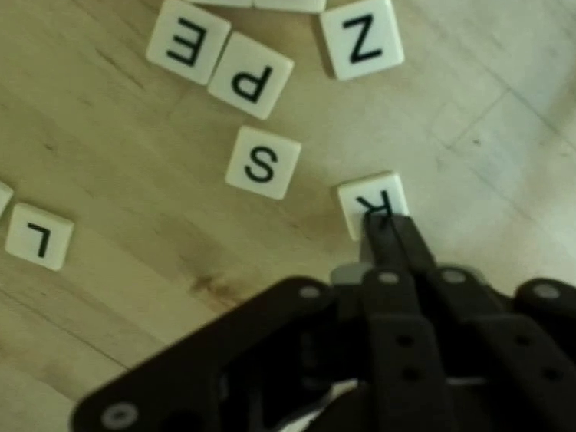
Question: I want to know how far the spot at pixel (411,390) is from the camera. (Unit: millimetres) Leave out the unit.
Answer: 85

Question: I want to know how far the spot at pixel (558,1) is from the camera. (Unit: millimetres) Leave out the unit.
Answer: 144

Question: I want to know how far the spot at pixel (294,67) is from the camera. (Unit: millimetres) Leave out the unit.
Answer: 156

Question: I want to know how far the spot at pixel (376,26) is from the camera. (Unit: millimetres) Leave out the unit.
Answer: 146

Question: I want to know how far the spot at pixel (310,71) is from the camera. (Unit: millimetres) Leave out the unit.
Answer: 156

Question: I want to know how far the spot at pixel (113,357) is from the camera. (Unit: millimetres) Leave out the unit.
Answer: 208

